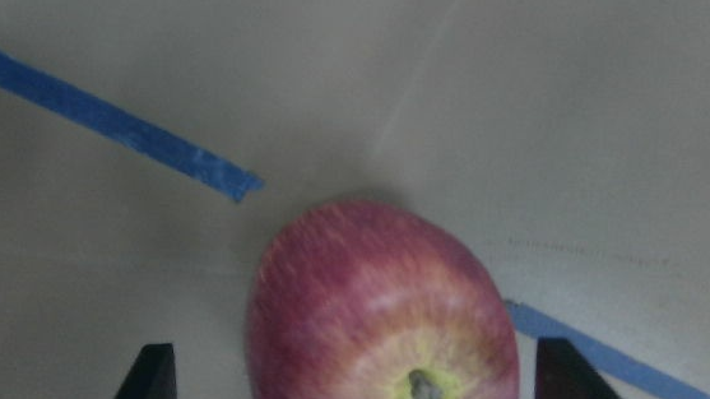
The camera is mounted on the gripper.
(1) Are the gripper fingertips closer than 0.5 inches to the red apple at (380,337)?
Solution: no
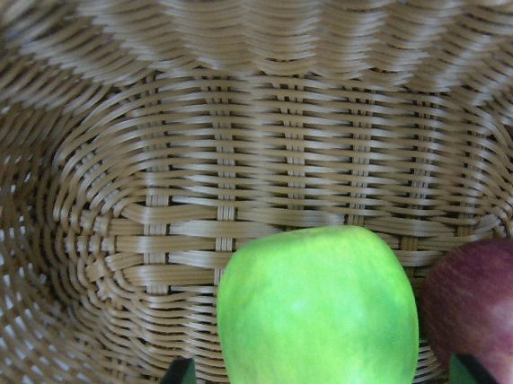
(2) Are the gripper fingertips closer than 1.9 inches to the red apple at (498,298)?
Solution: no
